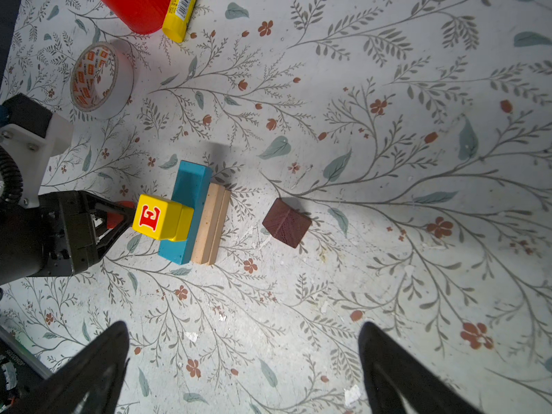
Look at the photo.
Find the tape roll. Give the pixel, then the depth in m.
100,81, 0.30 meters
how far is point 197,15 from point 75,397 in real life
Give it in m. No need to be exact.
0.34 meters
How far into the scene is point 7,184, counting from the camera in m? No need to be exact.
0.15 meters
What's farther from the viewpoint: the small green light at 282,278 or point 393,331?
I can't answer that: there isn't a small green light in the photo.
